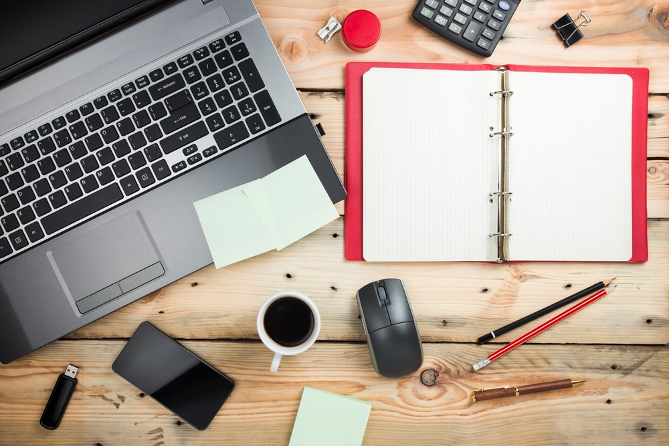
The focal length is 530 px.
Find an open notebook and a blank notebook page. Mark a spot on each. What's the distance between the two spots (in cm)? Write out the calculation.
Open notebook: pixel (498, 162), depth ≈ 58.8 cm
Blank notebook page: pixel (428, 163), depth ≈ 58.8 cm
Offset in the image plane ≈ 7.7 cm
Depth offset = 58.8 − 58.8 = 0.0 cm
Straight-line distance = √(offset in the image plane² + depth offset²) = √(7.7² + 0.0²) = 7.7 cm
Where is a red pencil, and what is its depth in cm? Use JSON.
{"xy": [540, 329], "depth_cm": 59.1}
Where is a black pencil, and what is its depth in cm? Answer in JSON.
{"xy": [543, 311], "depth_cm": 59.2}
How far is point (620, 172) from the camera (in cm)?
59.9
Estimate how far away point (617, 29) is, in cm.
60.6
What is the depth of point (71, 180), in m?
0.534
